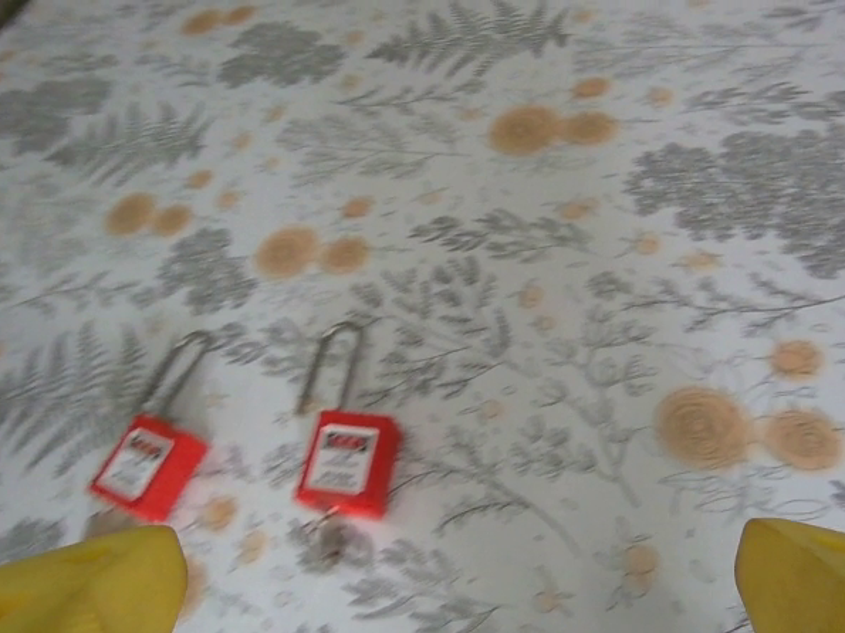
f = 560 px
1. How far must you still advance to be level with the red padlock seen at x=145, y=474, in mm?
Roughly 152 millimetres ahead of the tips.
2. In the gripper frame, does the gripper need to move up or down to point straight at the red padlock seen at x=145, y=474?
Shift down.
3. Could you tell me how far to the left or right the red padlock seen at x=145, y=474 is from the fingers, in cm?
Approximately 15.4 centimetres left.
